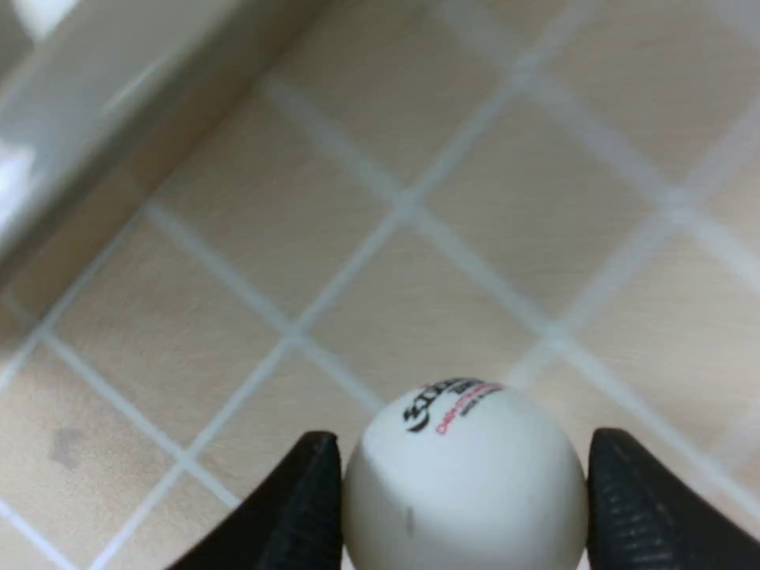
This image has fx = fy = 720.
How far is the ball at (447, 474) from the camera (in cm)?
10.6
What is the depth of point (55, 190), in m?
0.074
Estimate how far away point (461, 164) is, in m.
0.163
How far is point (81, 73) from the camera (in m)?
0.072
